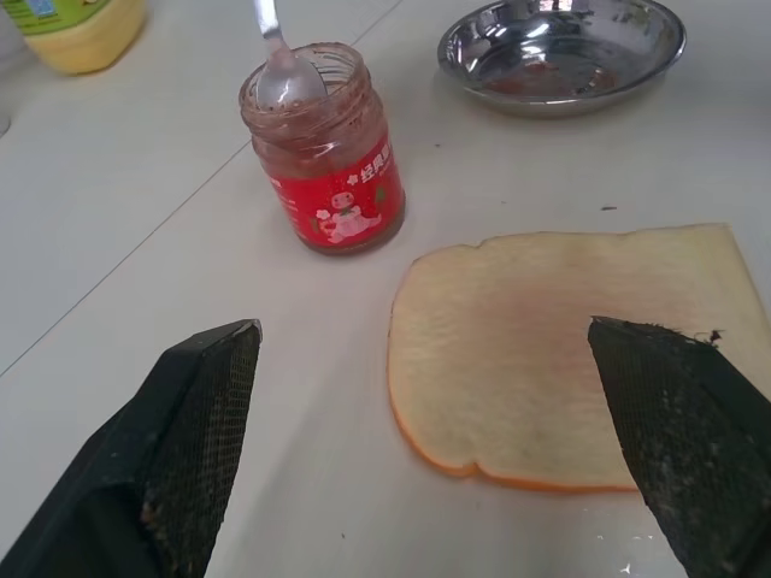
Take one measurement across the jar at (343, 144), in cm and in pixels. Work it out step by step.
Actual size ≈ 5.5 cm
Endpoints: (268, 176), (387, 126)
Size in the image = √((387 − 268)² + (176 − 126)²) = 129 px
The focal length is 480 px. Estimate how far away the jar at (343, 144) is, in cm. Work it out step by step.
Depth = focal length × actual size / size in the image = 480 × 5.5 / 129 = 20.5 cm
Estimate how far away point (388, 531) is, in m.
0.15
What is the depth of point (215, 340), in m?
0.08
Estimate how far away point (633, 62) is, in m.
0.29
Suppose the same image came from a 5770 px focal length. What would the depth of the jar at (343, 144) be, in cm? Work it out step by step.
Depth = focal length × actual size / size in the image = 5770 × 5.5 / 129 = 246.0 cm
